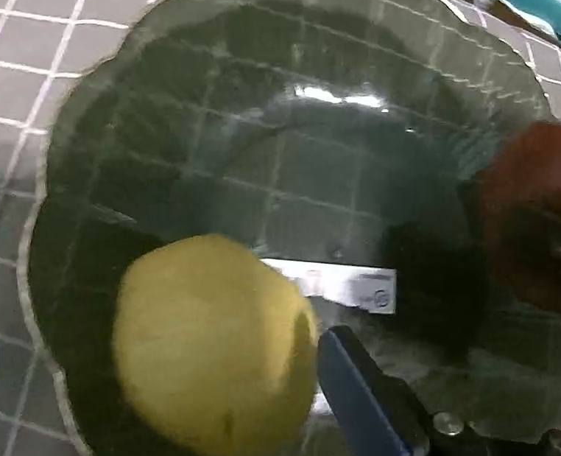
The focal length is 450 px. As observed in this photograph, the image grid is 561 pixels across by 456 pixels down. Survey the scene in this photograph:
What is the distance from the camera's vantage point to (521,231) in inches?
5.25

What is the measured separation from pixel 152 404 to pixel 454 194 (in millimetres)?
177

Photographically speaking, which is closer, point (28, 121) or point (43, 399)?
point (43, 399)

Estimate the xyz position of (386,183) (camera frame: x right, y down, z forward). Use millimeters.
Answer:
(53, -21, 219)

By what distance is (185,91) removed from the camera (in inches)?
7.14

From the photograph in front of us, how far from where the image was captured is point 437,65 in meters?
0.210

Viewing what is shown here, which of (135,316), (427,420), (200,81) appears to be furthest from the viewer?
(200,81)

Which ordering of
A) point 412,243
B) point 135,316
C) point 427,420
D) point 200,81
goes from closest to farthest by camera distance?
point 427,420 → point 135,316 → point 200,81 → point 412,243

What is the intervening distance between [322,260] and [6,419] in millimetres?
149

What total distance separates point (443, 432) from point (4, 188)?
0.193m

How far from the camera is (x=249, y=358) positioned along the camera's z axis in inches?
4.83

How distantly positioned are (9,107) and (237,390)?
170 mm

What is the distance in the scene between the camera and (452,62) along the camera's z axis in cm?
20.7

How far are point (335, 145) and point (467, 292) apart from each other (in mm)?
98

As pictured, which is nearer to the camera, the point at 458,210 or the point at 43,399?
the point at 43,399

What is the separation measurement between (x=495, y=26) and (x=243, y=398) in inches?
10.96

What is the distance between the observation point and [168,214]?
0.181m

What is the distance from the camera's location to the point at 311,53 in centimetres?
20.5

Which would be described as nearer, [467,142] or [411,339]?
[411,339]

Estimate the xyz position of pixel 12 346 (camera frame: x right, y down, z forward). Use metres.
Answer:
(-0.106, 0.051, 0.156)

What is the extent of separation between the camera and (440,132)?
0.729ft

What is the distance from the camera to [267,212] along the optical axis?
0.657 feet

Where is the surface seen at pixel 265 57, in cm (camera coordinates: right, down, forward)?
(-0.4, -7.7, 19.7)
